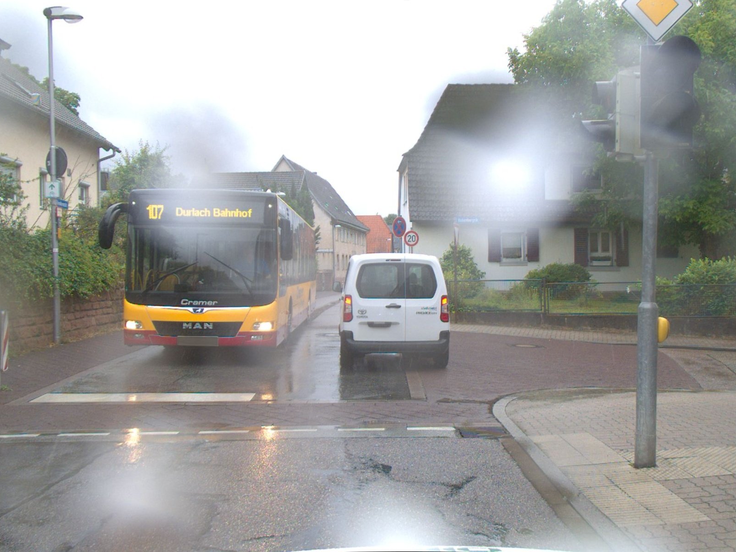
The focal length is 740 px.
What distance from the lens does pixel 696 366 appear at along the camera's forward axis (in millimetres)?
13316

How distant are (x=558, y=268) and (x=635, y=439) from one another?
67.5 ft

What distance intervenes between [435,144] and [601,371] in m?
20.9

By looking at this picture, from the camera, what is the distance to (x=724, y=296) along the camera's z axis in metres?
18.4

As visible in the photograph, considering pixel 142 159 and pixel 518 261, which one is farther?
pixel 142 159

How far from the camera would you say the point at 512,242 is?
3000 cm

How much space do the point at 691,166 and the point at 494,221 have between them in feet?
24.6

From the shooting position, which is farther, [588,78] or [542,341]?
[542,341]

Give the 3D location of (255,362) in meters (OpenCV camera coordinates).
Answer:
(-1.85, 1.37, 12.36)

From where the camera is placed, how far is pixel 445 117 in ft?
108

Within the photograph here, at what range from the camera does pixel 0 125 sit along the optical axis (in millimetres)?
23308

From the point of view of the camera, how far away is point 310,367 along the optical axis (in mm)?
11783

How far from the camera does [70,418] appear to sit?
28.0ft

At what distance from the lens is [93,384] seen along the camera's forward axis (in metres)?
10.6

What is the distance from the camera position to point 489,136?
106 ft

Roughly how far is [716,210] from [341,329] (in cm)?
1625

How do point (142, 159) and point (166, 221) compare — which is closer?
point (166, 221)

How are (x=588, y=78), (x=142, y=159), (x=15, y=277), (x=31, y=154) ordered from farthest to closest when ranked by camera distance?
1. (x=142, y=159)
2. (x=31, y=154)
3. (x=15, y=277)
4. (x=588, y=78)

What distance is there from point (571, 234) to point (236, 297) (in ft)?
66.6

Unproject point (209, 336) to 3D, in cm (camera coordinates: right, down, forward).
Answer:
(-261, 94, 1239)

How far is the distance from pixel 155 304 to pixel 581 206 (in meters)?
21.7

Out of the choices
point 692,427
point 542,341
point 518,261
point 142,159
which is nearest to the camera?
point 692,427

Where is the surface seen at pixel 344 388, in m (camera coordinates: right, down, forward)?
(-0.33, 1.53, 10.67)
